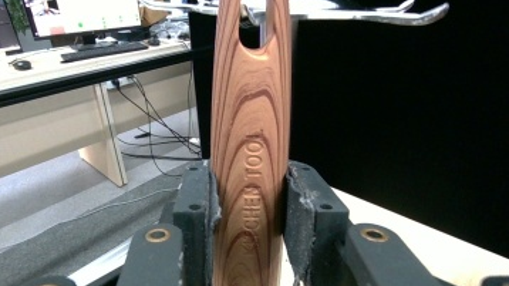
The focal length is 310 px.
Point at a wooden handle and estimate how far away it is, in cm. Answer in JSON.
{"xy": [252, 71], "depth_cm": 8.5}
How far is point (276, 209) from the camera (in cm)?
9.5
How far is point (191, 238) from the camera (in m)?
0.076
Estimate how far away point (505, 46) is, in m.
0.445
